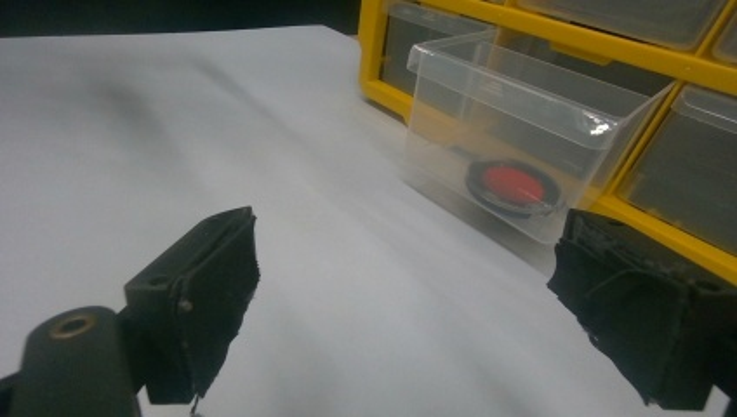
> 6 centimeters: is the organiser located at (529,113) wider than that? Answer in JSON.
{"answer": true}
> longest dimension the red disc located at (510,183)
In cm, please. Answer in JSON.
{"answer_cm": 3.5}
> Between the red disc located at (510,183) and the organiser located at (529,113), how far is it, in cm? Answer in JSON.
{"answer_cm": 4.8}
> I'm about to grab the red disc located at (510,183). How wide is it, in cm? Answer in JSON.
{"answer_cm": 2.0}
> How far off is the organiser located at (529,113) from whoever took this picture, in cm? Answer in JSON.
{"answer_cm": 18.2}
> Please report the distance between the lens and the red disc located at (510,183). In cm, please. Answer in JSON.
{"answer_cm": 21.8}
